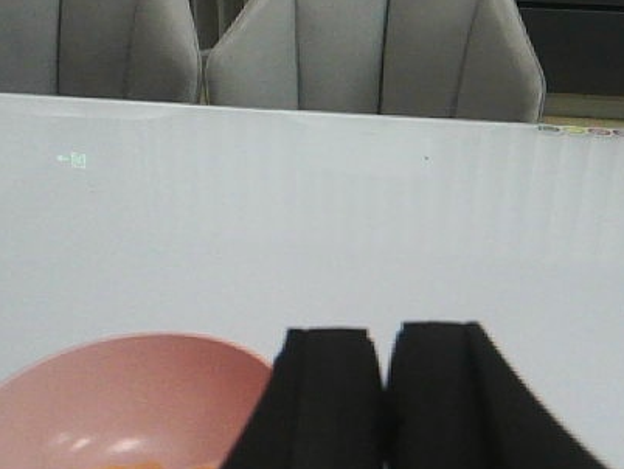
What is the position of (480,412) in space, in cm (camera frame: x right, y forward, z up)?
(2.0, 9.4, -2.1)

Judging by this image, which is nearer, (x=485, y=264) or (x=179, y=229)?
(x=485, y=264)

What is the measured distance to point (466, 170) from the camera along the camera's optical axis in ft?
2.428

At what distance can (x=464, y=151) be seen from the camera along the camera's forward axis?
2.587 feet

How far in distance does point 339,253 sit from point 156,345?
228mm

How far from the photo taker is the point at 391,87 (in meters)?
1.174

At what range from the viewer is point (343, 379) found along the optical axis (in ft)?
0.326

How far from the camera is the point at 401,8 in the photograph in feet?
3.774

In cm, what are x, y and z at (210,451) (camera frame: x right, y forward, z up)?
(-4.6, 36.9, -10.0)

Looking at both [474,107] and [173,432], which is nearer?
[173,432]

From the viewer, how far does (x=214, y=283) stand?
1.767ft

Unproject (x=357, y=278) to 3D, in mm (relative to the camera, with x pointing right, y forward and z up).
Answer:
(33, 547, -31)

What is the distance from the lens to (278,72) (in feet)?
3.757

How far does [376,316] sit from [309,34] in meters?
0.746

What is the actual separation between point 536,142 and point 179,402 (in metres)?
0.566

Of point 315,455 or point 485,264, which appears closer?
point 315,455

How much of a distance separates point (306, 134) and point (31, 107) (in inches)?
12.48

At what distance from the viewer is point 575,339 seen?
481mm

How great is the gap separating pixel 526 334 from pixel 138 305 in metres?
0.251

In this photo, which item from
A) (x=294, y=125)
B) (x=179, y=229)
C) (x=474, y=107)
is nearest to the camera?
(x=179, y=229)

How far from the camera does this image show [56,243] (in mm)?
591

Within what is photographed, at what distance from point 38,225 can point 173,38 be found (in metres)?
0.563

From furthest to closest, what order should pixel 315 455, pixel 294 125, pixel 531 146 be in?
pixel 294 125, pixel 531 146, pixel 315 455
